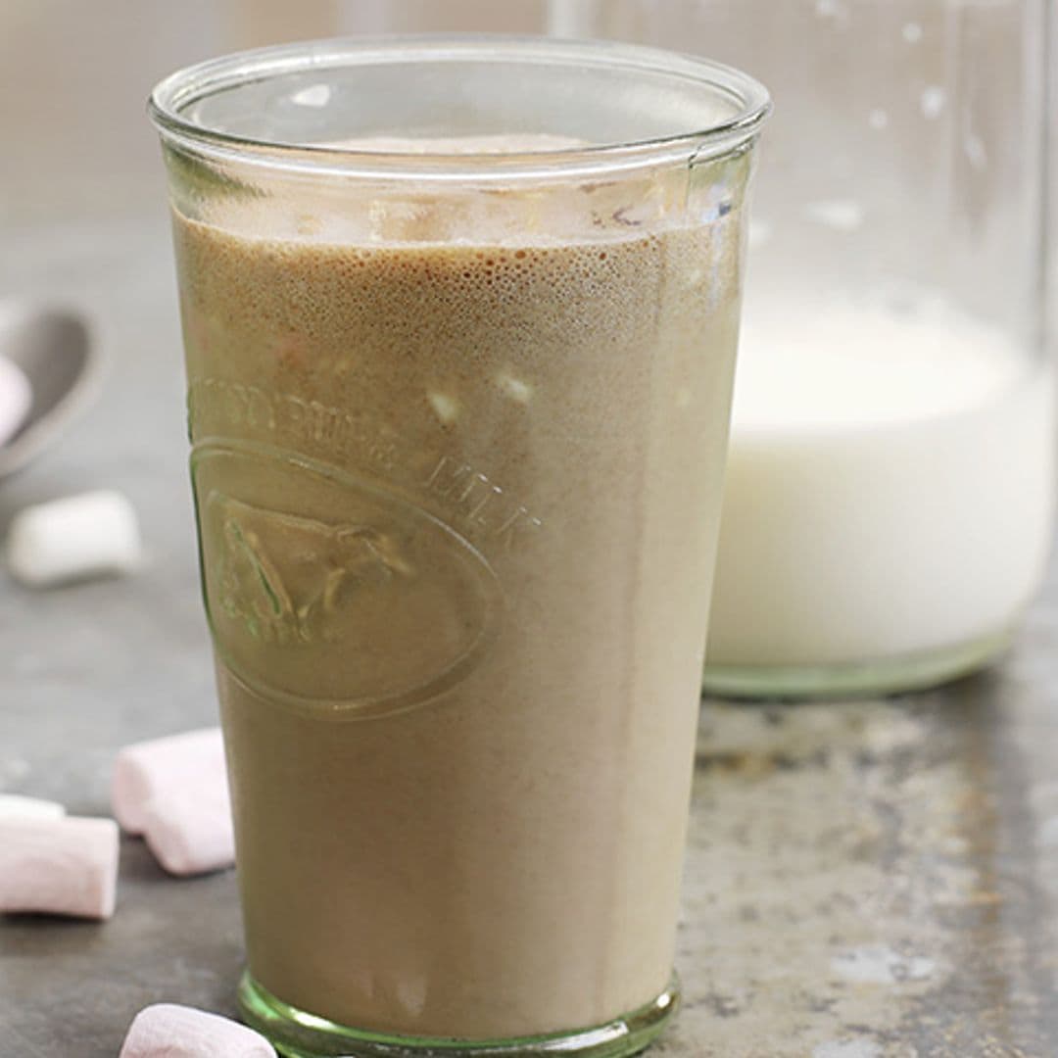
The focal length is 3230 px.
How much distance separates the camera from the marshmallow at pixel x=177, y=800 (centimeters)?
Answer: 50.0cm
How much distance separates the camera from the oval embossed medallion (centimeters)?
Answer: 41.2cm
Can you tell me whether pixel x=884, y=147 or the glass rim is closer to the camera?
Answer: the glass rim
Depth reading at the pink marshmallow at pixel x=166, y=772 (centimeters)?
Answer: 50.7cm
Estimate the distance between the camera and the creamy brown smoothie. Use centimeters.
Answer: 40.9cm
